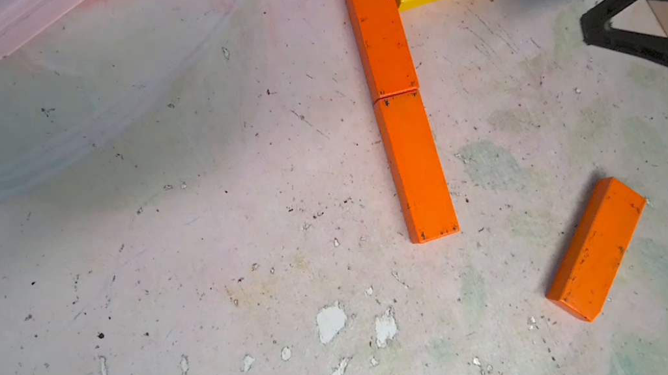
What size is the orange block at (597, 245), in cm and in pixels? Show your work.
Real span ≈ 8.8 cm
Endpoints: (570, 311), (624, 185)
Span in the image = √((624 - 570)² + (311 - 185)²) = 137 px
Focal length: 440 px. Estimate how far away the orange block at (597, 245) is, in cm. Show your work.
Distance from the camera = focal length · real span / span in the image = 440 · 8.8 / 137 = 28.3 cm
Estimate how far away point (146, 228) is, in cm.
26.1
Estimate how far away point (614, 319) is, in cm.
29.9
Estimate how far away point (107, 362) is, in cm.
25.0
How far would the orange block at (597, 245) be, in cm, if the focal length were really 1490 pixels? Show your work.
Distance from the camera = focal length · real span / span in the image = 1490 · 8.8 / 137 = 95.7 cm
